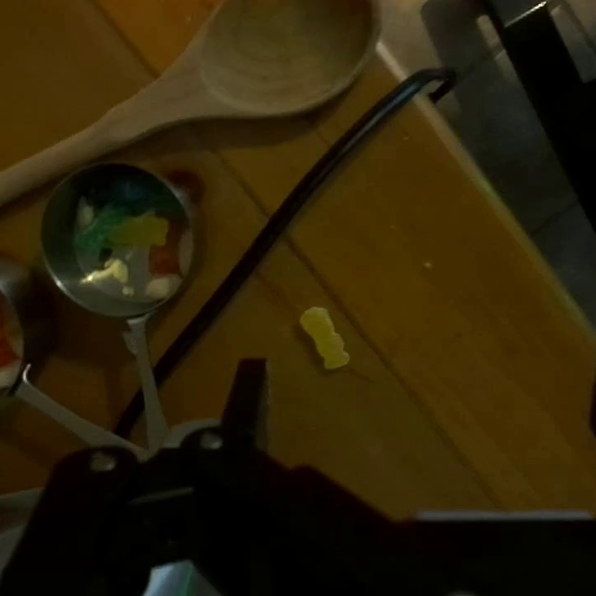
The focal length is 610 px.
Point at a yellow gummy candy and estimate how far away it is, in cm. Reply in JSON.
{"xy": [318, 325], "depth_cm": 26.8}
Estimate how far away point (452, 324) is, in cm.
27.1
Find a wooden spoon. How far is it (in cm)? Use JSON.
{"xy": [277, 55], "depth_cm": 24.5}
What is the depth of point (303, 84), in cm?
24.5
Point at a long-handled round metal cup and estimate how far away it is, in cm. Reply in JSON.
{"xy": [119, 274], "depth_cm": 26.3}
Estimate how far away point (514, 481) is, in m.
0.283
